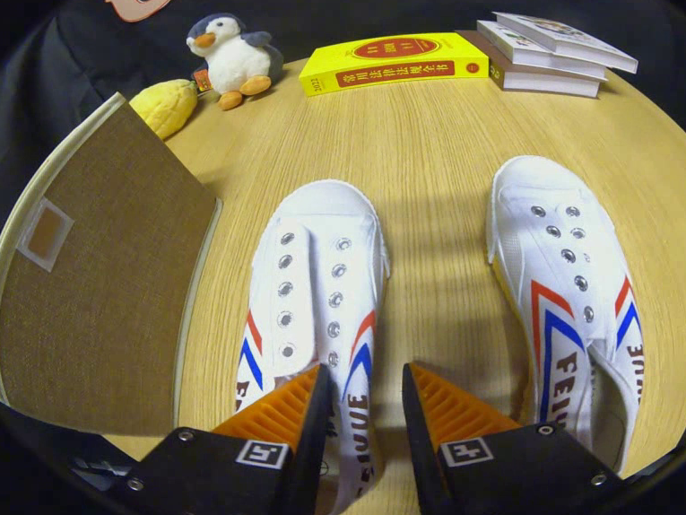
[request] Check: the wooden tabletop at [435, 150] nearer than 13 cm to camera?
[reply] Nope
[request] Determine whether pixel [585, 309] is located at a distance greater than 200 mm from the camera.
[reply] Nope
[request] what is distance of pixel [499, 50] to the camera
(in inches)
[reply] 11.0 in
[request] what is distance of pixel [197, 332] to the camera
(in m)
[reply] 0.229 m
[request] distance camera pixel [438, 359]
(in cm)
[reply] 16.4 cm
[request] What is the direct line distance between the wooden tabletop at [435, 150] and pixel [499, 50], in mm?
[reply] 273 mm
